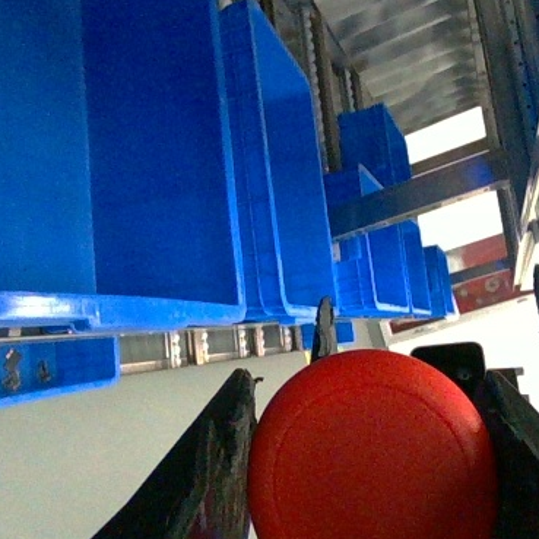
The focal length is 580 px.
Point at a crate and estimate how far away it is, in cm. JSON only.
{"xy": [275, 86], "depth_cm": 99.1}
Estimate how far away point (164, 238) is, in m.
0.61
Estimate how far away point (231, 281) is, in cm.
58.1
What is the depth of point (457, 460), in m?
0.08
